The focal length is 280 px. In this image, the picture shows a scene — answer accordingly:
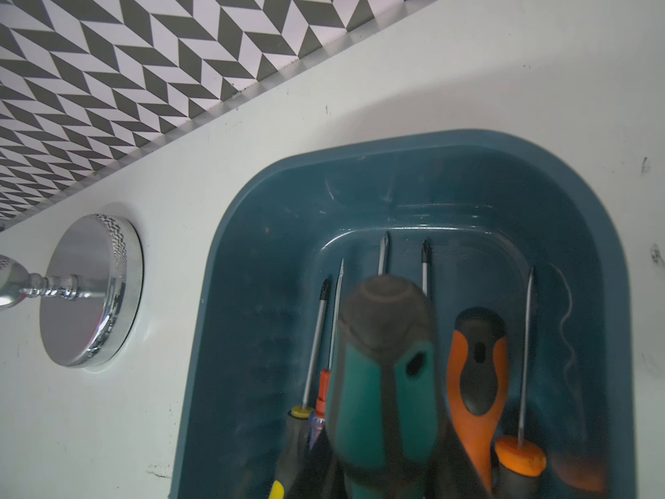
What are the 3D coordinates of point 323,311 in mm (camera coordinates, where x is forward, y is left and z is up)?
(177, 5, -37)

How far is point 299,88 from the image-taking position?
0.248 m

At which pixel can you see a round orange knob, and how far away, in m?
[519, 458], 0.103 m

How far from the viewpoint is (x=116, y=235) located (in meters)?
0.306

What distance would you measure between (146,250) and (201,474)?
23.6cm

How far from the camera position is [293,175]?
13.3 cm

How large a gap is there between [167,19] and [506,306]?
11.64 inches

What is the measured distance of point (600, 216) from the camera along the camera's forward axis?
0.073 m

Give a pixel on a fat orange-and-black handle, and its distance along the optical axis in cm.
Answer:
(479, 367), 11.0 cm

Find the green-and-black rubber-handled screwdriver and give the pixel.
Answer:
[383, 380]

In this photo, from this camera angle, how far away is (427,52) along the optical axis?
0.192 m

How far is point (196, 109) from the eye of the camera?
309mm

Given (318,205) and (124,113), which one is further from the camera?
(124,113)

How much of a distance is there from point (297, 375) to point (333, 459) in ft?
0.375

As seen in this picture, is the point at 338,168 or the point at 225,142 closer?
the point at 338,168

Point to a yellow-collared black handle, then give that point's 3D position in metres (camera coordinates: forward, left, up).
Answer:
(301, 415), at (0.160, 0.017, -0.089)

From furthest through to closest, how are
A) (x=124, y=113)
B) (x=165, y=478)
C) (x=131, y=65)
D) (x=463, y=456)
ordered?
1. (x=124, y=113)
2. (x=131, y=65)
3. (x=165, y=478)
4. (x=463, y=456)

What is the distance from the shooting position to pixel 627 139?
0.401 ft

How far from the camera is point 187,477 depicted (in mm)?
133

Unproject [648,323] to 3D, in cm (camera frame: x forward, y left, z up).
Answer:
(10.5, -13.9, -3.0)

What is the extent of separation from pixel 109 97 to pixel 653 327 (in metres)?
0.436
